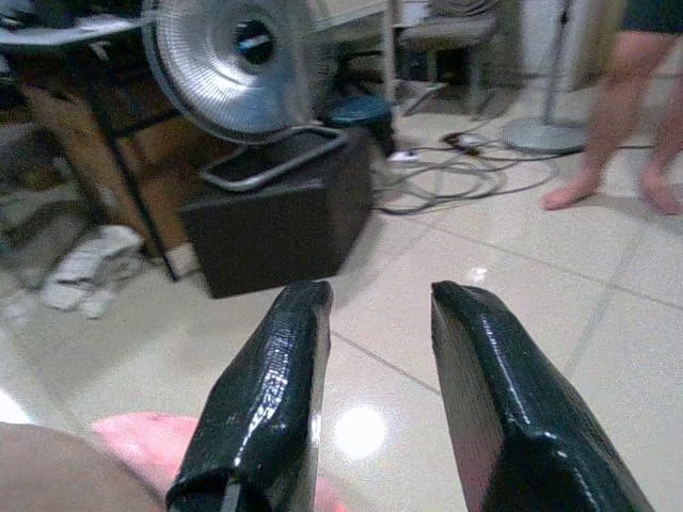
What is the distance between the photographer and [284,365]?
0.064 m

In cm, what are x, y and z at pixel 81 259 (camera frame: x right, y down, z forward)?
(-73.8, 1.0, 119.4)

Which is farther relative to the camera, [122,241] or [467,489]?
[122,241]

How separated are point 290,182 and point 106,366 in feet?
1.975

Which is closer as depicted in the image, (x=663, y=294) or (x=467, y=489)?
(x=467, y=489)

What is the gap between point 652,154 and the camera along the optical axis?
1270 millimetres

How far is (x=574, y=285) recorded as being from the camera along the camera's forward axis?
1050 mm

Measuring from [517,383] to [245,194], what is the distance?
96.6 cm

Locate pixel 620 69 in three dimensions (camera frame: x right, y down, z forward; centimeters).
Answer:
(67.7, -46.2, 106.8)

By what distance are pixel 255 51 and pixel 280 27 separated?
0.088 m

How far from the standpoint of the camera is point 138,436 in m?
0.517

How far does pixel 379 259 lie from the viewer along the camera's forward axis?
3.908 ft

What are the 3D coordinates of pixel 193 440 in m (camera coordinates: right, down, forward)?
(-0.021, 0.026, 0.060)

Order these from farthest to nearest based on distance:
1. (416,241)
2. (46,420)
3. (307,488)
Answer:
(416,241)
(46,420)
(307,488)

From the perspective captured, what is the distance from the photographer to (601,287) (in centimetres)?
103.6

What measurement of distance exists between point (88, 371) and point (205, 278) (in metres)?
0.333

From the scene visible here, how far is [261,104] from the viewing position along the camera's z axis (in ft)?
3.226

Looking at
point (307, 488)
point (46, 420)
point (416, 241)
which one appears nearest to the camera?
point (307, 488)

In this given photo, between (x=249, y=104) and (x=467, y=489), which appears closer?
(x=467, y=489)

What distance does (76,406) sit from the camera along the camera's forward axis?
0.919 meters

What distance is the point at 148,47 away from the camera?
0.870 m

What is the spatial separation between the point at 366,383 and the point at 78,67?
88.7cm
